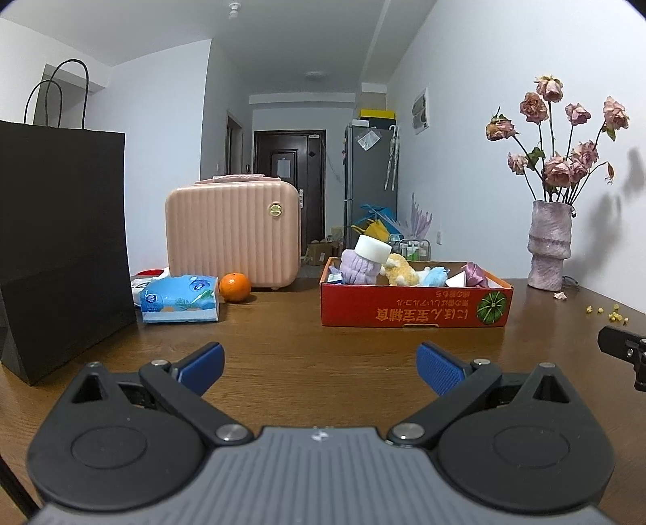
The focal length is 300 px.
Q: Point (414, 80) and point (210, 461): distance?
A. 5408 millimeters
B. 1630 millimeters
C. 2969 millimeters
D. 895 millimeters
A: C
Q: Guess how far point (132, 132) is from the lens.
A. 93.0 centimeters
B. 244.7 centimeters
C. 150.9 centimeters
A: B
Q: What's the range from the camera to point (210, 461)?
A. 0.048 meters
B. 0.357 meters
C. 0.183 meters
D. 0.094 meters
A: A
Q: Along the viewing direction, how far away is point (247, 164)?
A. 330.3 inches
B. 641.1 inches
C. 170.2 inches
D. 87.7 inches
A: C
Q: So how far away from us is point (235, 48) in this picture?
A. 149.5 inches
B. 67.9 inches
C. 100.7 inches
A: C
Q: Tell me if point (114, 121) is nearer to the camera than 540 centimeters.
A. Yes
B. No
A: A
